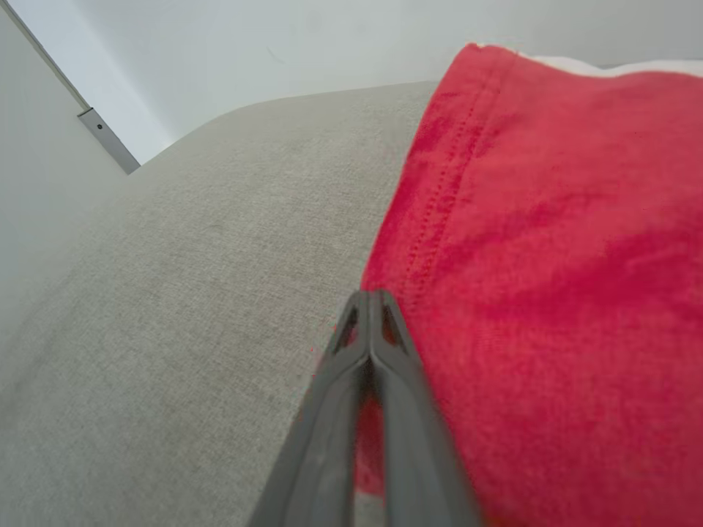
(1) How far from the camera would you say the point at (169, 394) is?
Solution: 159 mm from the camera.
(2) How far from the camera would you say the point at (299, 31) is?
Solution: 605 mm from the camera.
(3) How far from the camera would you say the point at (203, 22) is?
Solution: 702 mm from the camera.
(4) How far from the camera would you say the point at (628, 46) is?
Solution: 378 mm from the camera.
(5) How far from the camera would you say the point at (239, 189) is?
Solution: 276 mm from the camera.
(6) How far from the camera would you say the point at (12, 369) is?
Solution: 256 mm from the camera.
